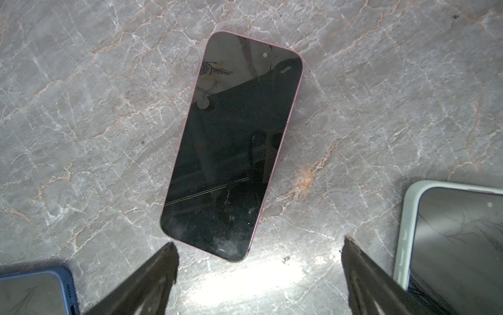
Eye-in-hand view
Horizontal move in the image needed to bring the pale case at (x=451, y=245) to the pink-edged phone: left.
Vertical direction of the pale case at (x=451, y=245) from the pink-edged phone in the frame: down
